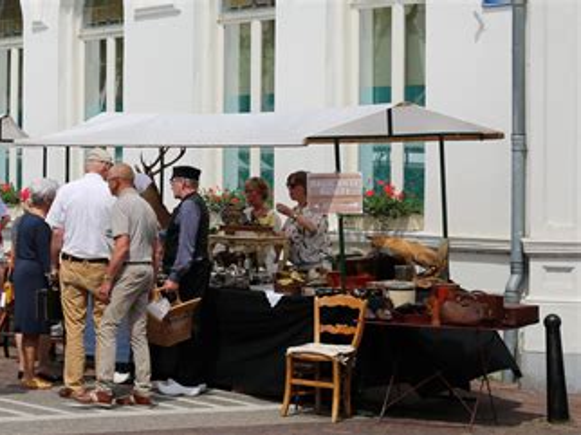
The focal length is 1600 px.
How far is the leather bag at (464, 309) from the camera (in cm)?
1110.2
